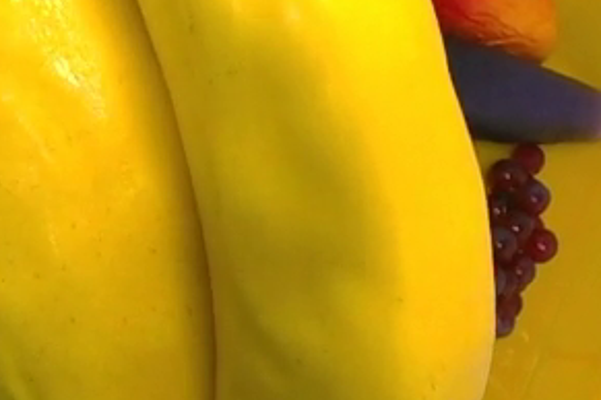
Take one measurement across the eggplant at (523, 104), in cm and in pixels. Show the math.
Actual size ≈ 4.6 cm
Edges: (513, 142), (535, 63)
Size in the image = √((535 − 513)² + (142 − 63)²) = 82 px
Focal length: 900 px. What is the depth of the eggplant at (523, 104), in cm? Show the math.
Distance from the camera = focal length × actual size ÷ size in the image = 900 × 4.6 ÷ 82 = 50.5 cm
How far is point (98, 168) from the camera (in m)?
0.102
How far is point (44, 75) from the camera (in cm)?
9.8
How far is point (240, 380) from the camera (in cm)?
11.1
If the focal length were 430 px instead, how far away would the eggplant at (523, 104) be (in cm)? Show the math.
Distance from the camera = focal length × actual size ÷ size in the image = 430 × 4.6 ÷ 82 = 24.1 cm
